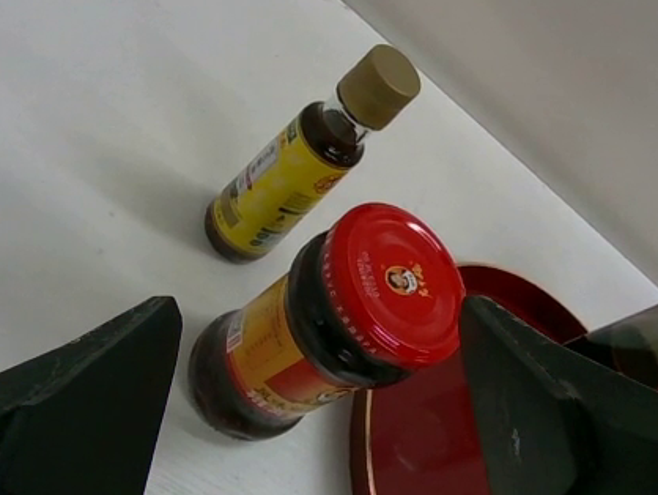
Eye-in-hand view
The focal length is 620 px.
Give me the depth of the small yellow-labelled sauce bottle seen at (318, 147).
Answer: 28.4 centimeters.
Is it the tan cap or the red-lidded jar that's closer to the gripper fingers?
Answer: The red-lidded jar.
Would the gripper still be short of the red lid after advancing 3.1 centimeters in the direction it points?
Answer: Yes.
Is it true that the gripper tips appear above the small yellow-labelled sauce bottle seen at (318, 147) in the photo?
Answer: No.
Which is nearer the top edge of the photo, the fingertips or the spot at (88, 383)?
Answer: The fingertips.
